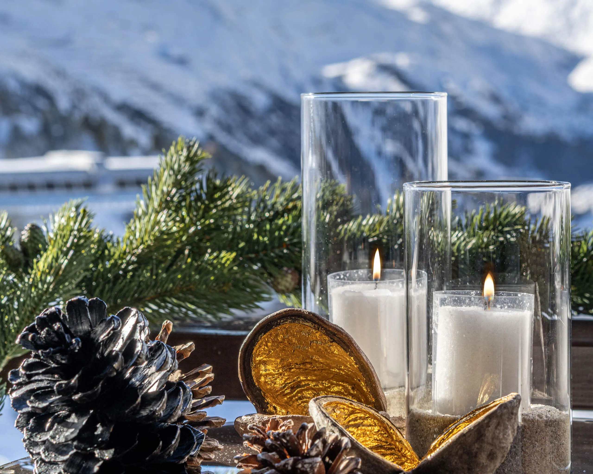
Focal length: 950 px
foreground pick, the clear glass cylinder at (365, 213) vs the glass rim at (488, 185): glass rim
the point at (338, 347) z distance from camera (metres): 0.593
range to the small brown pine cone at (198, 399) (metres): 0.602
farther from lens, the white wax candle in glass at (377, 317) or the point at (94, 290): point at (94, 290)
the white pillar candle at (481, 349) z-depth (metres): 0.542
